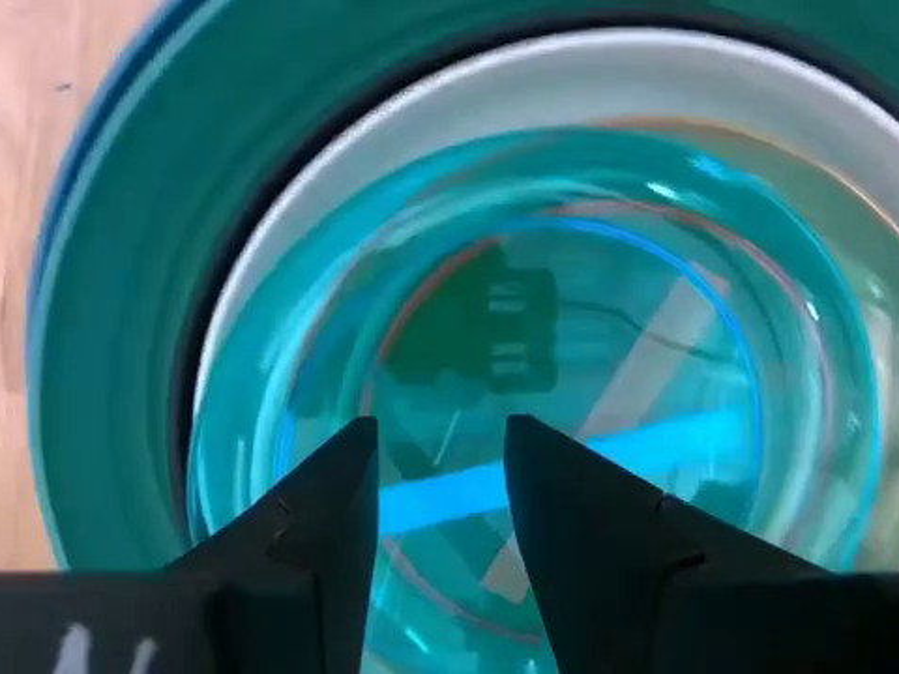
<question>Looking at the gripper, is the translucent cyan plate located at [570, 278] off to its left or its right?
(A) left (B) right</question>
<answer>(B)</answer>
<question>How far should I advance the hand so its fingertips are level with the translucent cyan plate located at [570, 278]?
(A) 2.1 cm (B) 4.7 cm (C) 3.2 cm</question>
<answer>(B)</answer>
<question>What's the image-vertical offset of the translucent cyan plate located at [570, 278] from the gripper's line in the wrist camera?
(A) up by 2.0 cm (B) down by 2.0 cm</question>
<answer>(A)</answer>
